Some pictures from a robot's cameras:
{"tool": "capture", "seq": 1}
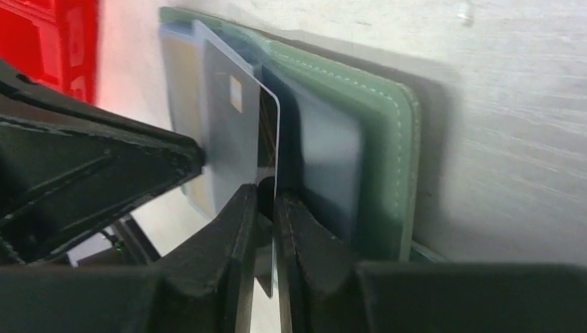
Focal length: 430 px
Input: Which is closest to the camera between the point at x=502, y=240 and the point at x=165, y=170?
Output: point at x=502, y=240
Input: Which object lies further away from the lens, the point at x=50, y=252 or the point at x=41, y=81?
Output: point at x=41, y=81
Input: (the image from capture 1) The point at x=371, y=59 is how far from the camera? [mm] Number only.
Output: 107
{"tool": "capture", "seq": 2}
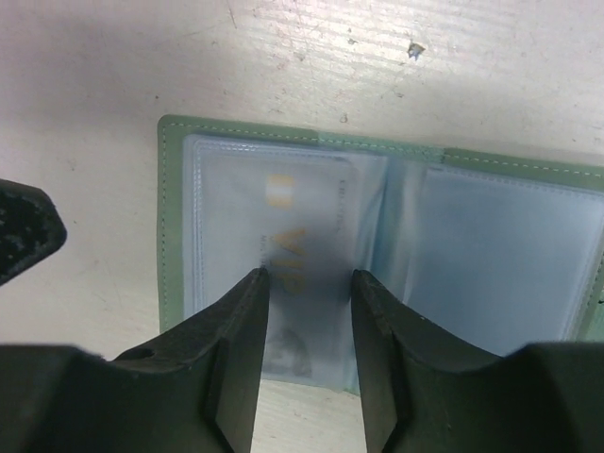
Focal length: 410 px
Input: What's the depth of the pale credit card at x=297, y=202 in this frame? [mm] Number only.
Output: 150
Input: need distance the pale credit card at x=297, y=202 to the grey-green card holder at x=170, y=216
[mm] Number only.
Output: 54
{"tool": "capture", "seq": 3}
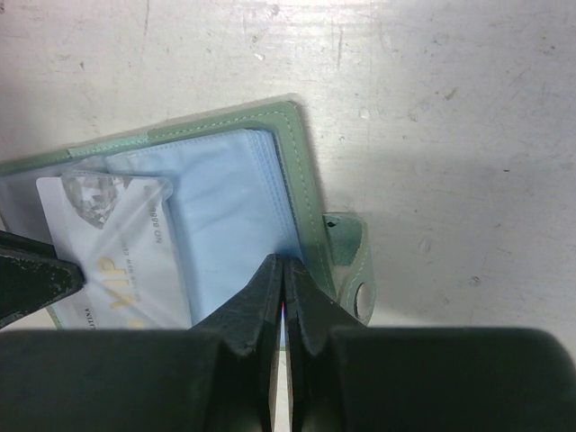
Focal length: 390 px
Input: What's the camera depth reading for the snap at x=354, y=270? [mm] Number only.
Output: 144
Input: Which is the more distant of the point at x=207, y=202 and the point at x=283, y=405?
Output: point at x=283, y=405
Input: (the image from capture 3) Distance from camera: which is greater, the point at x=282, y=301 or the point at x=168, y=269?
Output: point at x=168, y=269
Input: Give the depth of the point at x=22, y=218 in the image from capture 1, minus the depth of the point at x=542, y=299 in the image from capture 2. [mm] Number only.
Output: 25
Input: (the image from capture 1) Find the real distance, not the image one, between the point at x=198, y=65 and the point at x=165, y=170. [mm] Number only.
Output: 46
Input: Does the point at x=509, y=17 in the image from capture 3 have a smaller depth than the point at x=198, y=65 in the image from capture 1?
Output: Yes
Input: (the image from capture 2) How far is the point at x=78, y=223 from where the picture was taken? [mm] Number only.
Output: 176
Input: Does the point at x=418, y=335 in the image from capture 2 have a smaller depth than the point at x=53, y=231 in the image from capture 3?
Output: Yes
